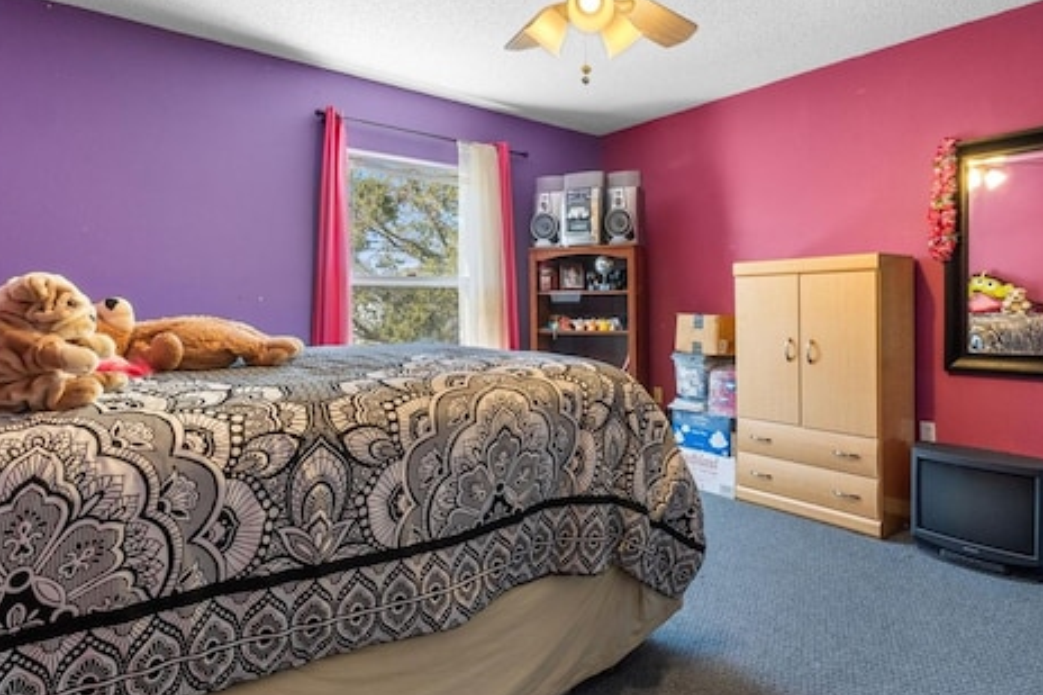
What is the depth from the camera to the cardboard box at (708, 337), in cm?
362.1
